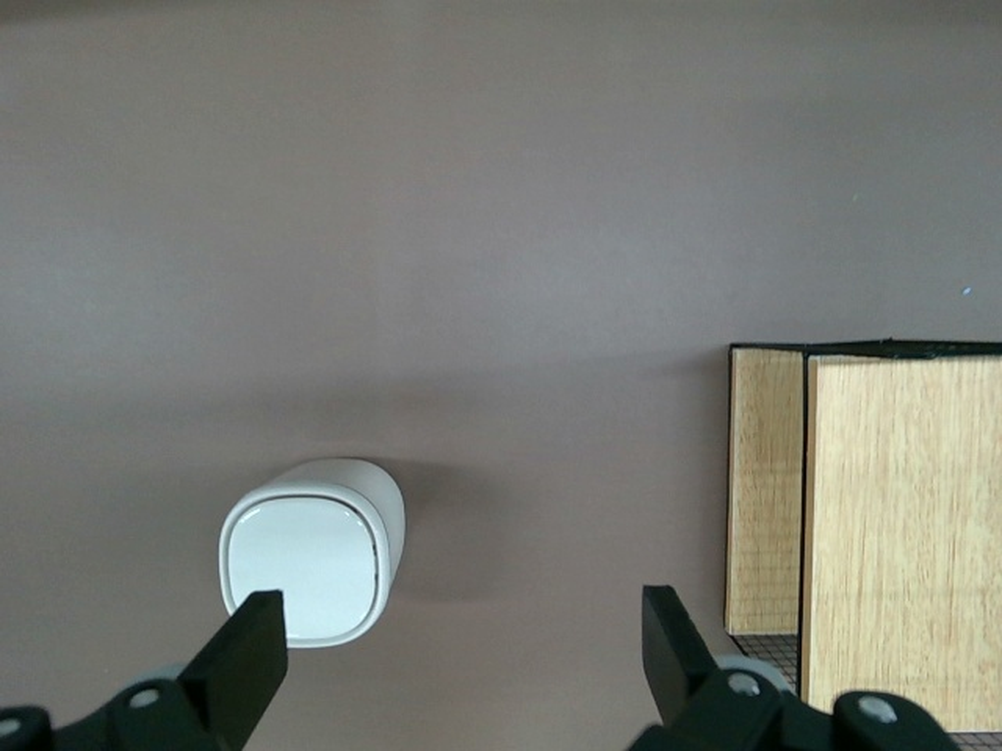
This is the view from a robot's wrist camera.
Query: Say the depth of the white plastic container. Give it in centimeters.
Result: approximately 46.0 cm
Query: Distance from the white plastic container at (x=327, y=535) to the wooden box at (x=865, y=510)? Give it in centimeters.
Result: approximately 39.8 cm
